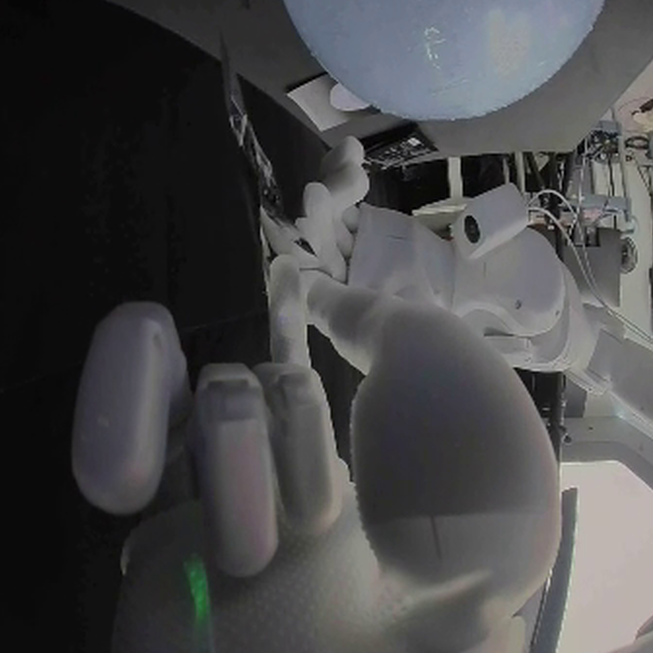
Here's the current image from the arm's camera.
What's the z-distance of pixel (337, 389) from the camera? 1259 mm.
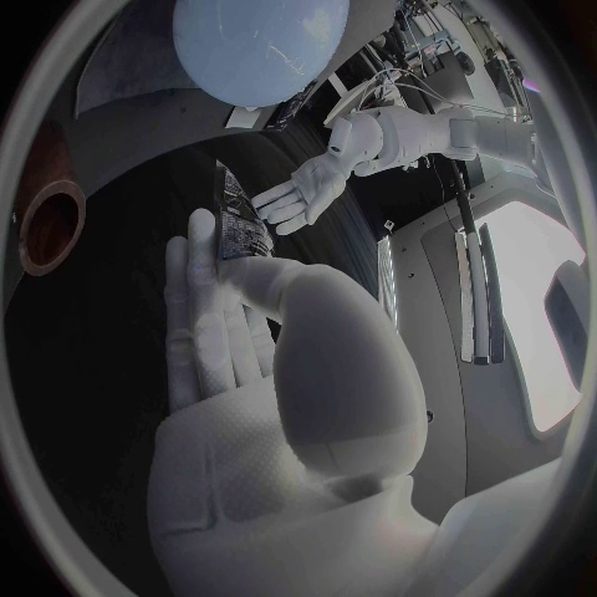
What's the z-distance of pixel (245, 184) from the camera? 759 mm.
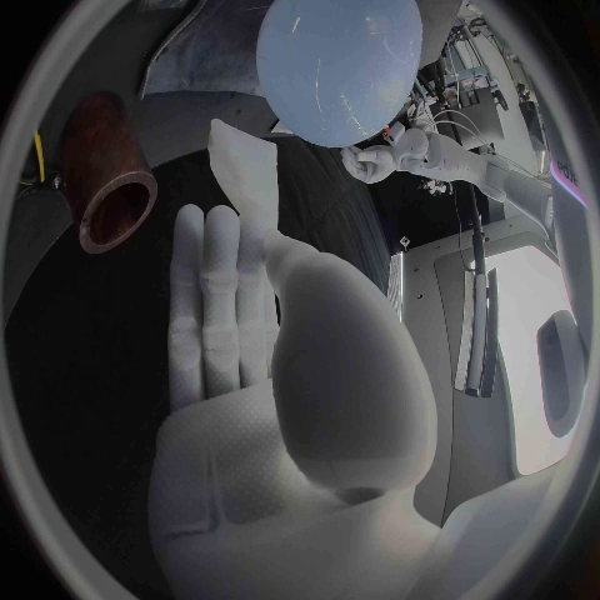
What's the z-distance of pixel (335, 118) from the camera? 120 mm.
